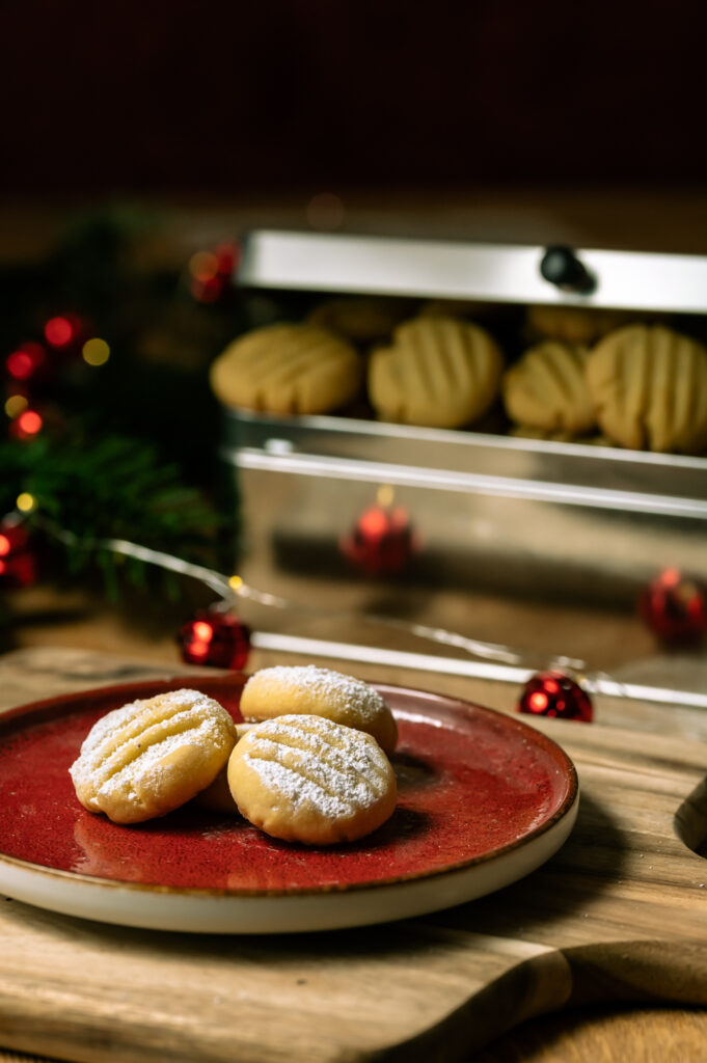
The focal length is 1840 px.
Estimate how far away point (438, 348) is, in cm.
69.8
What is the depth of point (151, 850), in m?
0.49
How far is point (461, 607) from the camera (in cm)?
70.1
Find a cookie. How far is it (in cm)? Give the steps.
Location: (311, 780)
Edges: (228, 764), (395, 796)
Span in pixels = √((395 − 228)² + (796 − 764)²) = 170 px
Real span ≈ 4.5 cm
Distance from the camera = focal length × real span / span in pixels = 1840 × 4.5 / 170 = 48.7 cm
